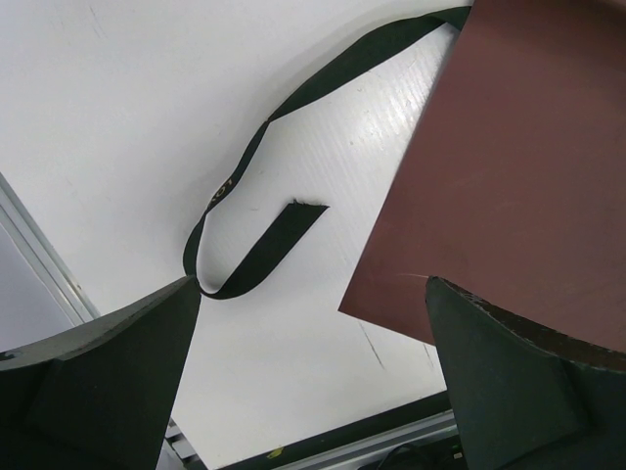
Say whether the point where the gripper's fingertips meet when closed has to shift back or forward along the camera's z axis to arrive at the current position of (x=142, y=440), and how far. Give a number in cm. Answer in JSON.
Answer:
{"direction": "back", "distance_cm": 4.4}

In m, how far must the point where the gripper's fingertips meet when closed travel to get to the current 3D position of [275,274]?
0.169

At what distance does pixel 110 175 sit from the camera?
306 mm

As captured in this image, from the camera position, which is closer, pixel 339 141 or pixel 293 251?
pixel 339 141

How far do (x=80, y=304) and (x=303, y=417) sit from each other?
22.0 cm

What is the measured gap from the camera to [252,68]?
0.276 m

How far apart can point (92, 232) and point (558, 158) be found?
14.06 inches

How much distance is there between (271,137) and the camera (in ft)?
0.947

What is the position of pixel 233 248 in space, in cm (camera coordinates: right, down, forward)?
(-5.3, 1.1, 31.4)

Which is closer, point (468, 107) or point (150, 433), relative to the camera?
point (150, 433)

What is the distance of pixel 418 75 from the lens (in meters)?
0.267

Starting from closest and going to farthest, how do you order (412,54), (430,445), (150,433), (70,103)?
(150,433)
(412,54)
(70,103)
(430,445)

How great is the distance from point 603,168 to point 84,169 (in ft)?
1.249

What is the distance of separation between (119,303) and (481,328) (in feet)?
1.024

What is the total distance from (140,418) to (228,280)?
8.59 inches

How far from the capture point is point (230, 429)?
36.5 cm

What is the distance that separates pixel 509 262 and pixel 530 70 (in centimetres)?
13.6

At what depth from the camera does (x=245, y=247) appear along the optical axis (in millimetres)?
313

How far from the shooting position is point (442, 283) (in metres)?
0.134

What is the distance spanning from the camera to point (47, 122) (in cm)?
29.8

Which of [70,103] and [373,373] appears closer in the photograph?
[70,103]

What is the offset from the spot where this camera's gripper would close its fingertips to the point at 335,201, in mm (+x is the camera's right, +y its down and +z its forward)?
(28, -42, 147)

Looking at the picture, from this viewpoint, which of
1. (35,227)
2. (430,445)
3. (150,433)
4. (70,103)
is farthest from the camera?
(430,445)

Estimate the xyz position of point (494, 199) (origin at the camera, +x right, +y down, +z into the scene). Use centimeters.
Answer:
(14.2, -2.5, 28.2)

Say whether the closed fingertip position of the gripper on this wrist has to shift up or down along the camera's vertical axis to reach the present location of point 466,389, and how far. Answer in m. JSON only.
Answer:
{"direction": "down", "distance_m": 0.028}

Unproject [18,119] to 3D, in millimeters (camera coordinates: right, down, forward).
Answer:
(-210, -85, 300)

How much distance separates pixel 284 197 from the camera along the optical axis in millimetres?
299
